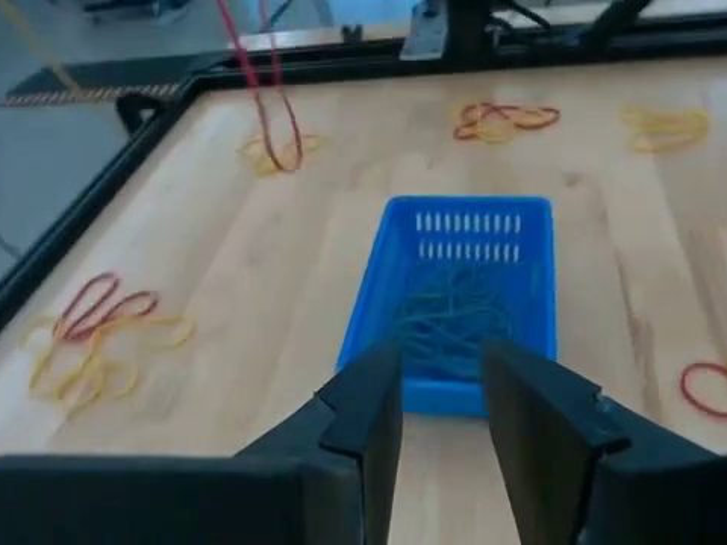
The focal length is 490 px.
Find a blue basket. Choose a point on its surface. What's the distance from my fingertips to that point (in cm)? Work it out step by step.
Where the fingertips would meet: at (441, 363), depth ≈ 11.0 cm
Blue basket: at (464, 294), depth ≈ 34.8 cm
Ahead = object depth − fingertip depth = 34.8 − 11.0 = 23.8 cm
Right of the fingertips ≈ 3.8 cm
Down from the fingertips ≈ -0.7 cm
Distance = √(ahead² + right² + down²) = √(23.8² + 3.8² + (-0.7)²) = 24.1 cm
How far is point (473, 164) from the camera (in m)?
0.464
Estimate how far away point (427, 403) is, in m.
0.274
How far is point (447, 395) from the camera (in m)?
0.257
